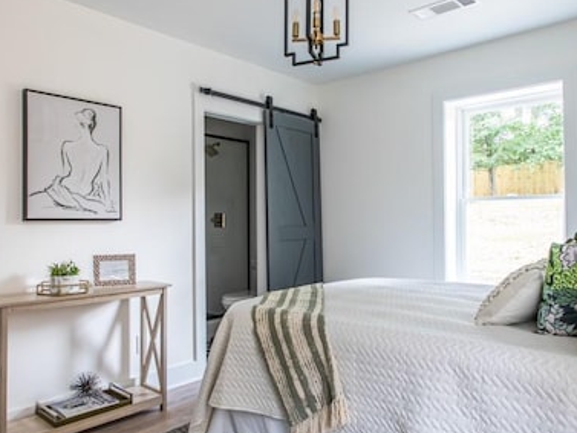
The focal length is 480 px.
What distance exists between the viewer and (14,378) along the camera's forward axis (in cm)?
262

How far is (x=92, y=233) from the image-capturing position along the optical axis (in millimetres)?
2993

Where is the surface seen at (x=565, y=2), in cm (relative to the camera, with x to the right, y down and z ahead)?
(171, -133, 305)

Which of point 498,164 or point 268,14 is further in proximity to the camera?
point 498,164

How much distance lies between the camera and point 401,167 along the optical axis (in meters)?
4.19

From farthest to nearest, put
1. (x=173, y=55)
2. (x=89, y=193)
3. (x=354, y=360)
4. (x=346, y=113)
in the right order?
1. (x=346, y=113)
2. (x=173, y=55)
3. (x=89, y=193)
4. (x=354, y=360)

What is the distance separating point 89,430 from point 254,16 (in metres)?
2.71

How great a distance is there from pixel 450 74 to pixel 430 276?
1.64m

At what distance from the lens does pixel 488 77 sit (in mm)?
3707

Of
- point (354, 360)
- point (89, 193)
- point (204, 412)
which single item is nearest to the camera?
point (354, 360)

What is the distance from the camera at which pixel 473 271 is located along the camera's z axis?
395 centimetres

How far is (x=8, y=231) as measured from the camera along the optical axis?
2624mm

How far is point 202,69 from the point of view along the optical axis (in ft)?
12.1

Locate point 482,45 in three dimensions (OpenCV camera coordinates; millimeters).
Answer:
(1476, -1307, 3730)

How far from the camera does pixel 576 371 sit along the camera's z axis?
4.47 feet

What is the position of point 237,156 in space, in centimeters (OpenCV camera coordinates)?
(-60, -70, 564)

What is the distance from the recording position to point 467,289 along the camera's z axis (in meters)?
2.60

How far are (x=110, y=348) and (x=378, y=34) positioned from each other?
2.85m

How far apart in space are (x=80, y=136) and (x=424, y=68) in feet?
9.07

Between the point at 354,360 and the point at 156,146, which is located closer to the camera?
the point at 354,360

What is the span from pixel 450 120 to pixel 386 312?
2470 mm

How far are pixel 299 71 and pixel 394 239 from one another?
173cm

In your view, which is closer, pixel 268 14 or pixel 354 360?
pixel 354 360
